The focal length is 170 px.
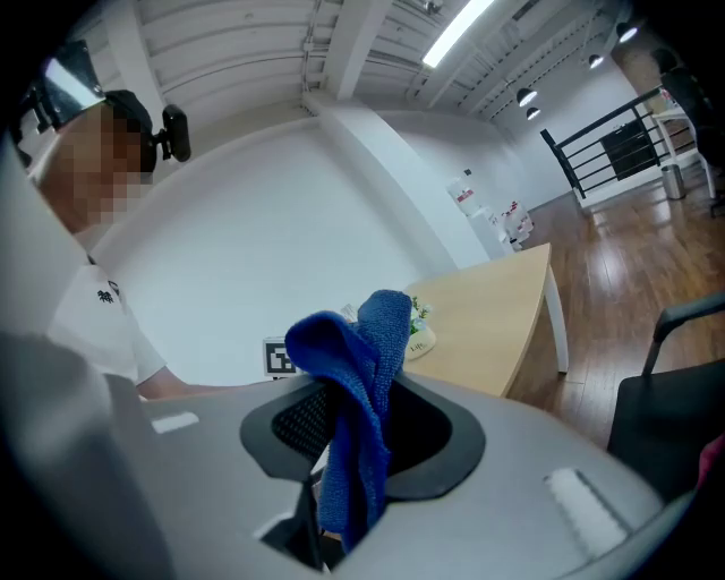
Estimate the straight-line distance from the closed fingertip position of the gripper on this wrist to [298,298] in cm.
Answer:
106.1

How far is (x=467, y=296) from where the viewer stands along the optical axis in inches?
25.27

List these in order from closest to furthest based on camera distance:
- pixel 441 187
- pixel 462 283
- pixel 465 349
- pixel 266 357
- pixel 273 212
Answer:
1. pixel 266 357
2. pixel 465 349
3. pixel 462 283
4. pixel 273 212
5. pixel 441 187

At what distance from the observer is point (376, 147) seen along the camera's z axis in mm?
1242

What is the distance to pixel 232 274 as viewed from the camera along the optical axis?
0.947m

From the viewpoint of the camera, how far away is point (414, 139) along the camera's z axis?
73.68 inches

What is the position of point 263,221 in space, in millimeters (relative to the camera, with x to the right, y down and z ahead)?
(-719, -472, 1065)

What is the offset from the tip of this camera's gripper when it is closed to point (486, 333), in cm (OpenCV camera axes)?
(34.5, 7.4, 30.2)

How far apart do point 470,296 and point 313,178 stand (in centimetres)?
142.0

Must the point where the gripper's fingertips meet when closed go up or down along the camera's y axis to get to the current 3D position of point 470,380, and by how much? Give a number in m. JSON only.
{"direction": "down", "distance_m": 0.158}

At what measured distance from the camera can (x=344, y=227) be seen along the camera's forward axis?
1.275m

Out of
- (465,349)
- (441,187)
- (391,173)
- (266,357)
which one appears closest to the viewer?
(266,357)

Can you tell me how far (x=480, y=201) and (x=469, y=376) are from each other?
9.083ft

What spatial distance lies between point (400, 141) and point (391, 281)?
141.6 cm

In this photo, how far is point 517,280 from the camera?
18.93 inches

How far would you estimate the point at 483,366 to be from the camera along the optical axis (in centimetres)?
33.3

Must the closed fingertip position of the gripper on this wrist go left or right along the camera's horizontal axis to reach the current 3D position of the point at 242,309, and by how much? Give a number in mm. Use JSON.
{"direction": "left", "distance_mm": 761}

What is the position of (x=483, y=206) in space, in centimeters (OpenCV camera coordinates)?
(136.8, -94.1, 163.8)

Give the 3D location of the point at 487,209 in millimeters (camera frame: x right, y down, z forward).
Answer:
(1402, -903, 1606)

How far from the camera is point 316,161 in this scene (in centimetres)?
128.5

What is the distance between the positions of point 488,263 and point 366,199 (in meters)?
1.098

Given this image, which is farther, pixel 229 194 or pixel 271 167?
pixel 271 167

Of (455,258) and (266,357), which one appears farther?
(455,258)

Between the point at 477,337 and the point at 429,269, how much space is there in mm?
1162

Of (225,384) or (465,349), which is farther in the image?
(225,384)

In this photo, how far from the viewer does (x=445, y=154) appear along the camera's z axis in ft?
6.718

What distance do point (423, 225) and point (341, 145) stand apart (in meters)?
1.110
